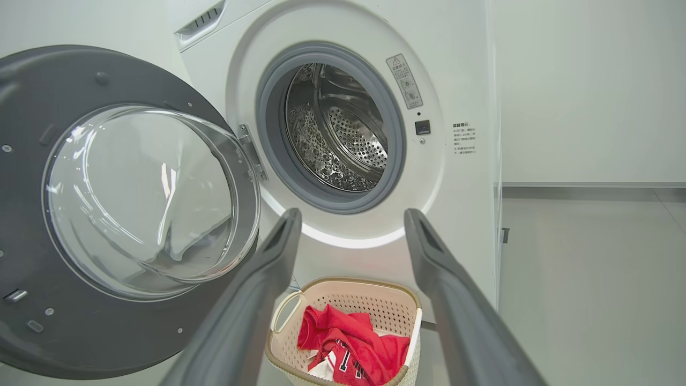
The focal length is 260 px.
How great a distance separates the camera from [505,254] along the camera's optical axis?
76.8 centimetres

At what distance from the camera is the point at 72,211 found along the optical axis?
290 millimetres

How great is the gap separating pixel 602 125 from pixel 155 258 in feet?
3.668

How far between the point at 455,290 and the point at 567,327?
2.202 feet

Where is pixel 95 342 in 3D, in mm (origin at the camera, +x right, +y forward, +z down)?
(-294, 300, 153)

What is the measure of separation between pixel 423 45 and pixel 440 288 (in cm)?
36.7

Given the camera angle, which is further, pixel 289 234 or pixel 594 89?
pixel 594 89

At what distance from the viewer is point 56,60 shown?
0.277m

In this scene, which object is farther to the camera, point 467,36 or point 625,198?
point 625,198

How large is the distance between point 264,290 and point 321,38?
43.9 centimetres

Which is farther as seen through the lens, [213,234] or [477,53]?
[213,234]

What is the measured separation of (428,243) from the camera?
9.6 centimetres

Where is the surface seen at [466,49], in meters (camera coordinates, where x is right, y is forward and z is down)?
(0.156, 0.322, -0.206)

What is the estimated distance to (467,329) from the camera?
0.064 metres

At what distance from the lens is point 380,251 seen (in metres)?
0.553

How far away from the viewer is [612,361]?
0.449m

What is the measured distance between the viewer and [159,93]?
0.391m
